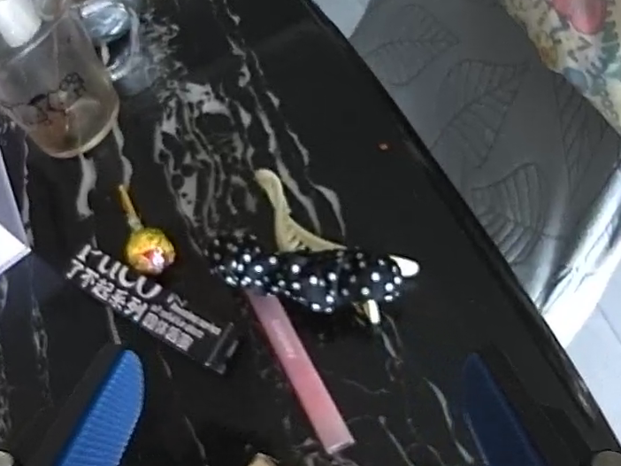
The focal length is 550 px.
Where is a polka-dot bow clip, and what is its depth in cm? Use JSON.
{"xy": [341, 278], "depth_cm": 25.4}
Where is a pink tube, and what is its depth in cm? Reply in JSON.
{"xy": [292, 353], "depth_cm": 26.5}
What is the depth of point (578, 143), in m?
0.381
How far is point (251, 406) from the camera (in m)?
0.269
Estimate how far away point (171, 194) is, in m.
0.348
